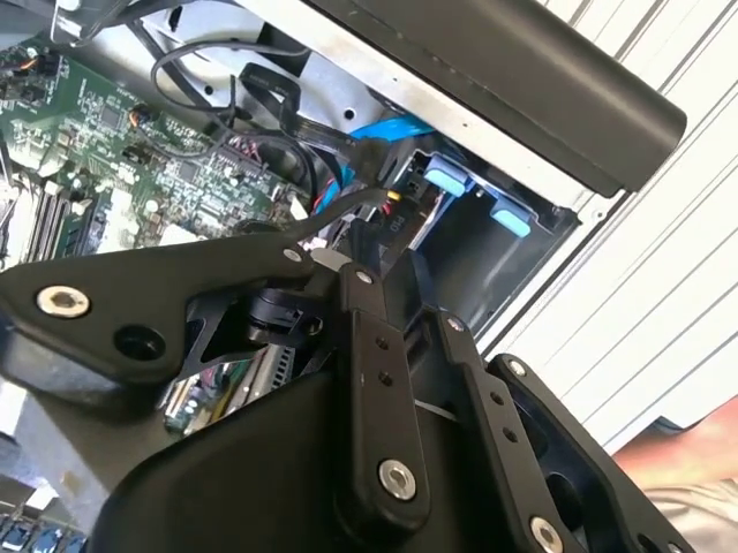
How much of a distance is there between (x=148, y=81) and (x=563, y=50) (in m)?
0.27

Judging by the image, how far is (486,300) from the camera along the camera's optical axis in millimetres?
224

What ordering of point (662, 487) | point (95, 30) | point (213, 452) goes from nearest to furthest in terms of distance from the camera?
point (213, 452) < point (95, 30) < point (662, 487)

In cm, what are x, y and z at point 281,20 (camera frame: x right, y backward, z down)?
(-2.7, -14.3, -8.0)

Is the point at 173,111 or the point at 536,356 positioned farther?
the point at 536,356

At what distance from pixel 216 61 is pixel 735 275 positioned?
40.3cm

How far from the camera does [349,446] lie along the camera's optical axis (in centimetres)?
6.8

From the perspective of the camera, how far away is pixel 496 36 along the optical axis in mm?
143

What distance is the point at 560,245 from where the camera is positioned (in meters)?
0.18

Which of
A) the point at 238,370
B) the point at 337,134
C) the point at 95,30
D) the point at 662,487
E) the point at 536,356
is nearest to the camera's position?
the point at 337,134

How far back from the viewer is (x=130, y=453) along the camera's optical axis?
6.3 cm

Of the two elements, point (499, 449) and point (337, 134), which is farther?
point (337, 134)

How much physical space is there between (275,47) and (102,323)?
0.18 meters

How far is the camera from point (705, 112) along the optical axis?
0.30 meters

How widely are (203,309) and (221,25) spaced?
0.569 ft

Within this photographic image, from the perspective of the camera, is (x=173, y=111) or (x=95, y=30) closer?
(x=95, y=30)

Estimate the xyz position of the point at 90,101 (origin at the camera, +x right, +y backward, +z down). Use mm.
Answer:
(-186, -303, -116)

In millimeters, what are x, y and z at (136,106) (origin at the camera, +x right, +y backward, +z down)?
(-152, -299, -111)

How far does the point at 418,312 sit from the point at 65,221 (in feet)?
0.97

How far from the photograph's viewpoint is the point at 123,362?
0.06 meters

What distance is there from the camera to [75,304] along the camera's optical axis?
0.224 feet

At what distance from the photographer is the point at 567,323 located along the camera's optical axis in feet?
1.26

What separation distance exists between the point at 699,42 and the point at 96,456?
0.37 meters
